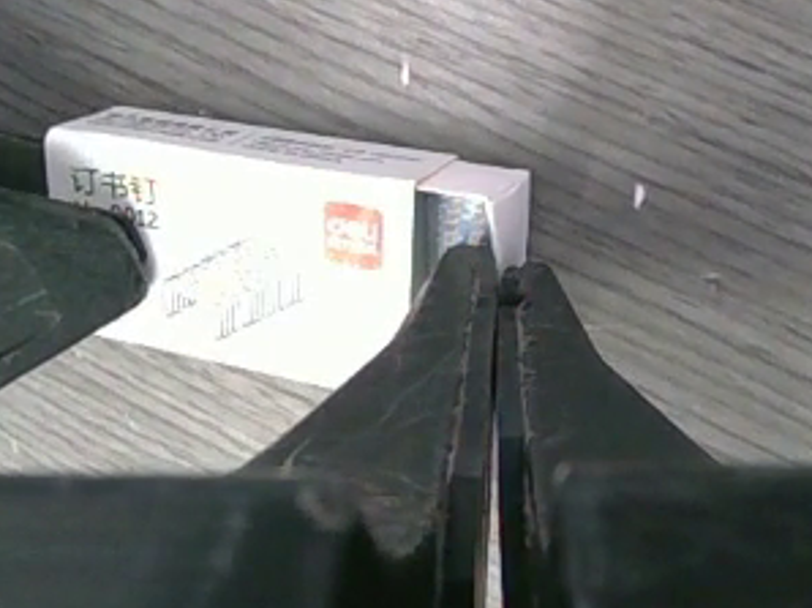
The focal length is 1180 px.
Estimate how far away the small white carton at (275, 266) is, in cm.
16.2
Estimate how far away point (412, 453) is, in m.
0.084
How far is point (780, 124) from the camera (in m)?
0.141
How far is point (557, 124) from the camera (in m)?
0.150
